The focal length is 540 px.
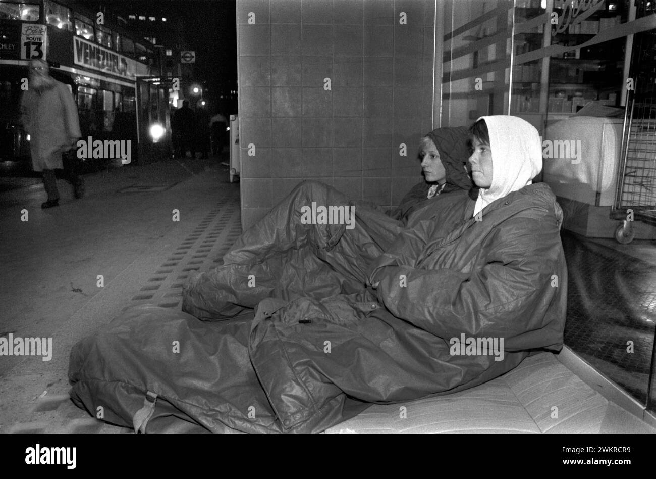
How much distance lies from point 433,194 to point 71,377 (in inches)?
84.9

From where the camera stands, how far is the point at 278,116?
13.9ft

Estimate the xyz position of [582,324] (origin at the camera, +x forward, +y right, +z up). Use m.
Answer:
(2.93, 1.39, -0.46)

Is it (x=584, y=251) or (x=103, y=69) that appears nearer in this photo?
(x=584, y=251)

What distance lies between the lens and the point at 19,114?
1048 centimetres

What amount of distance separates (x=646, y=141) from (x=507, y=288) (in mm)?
2276

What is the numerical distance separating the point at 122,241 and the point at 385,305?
4.26 meters

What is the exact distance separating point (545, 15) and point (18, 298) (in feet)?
12.5

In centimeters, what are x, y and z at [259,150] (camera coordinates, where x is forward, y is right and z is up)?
(427, -54, 71)

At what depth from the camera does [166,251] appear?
5.11m

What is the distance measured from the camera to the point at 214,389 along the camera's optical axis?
198cm

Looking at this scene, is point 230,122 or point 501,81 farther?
point 230,122

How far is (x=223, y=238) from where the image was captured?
555 centimetres

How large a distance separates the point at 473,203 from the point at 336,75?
2.11 metres

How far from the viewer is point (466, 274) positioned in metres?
1.97

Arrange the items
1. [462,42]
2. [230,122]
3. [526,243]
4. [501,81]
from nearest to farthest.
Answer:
[526,243] < [501,81] < [462,42] < [230,122]

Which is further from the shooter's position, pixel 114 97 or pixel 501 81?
pixel 114 97

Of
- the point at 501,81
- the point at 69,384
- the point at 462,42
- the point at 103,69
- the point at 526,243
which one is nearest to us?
the point at 526,243

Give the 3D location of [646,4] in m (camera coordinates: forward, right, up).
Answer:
(2.19, 1.30, 0.96)

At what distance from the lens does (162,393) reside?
76.9 inches

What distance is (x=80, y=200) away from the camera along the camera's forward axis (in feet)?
27.0

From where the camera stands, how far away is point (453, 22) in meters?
4.09

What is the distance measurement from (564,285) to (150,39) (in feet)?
52.9
